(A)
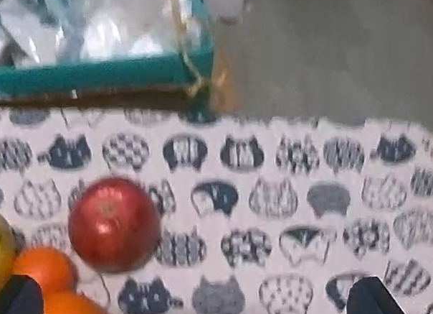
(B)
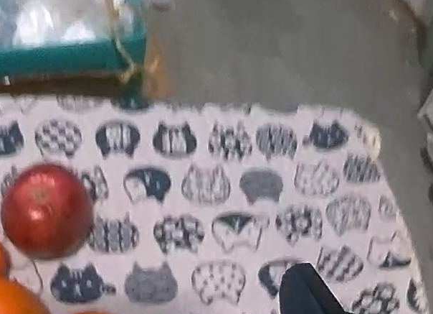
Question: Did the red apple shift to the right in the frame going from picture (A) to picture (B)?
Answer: no

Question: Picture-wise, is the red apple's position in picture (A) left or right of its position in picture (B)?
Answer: right

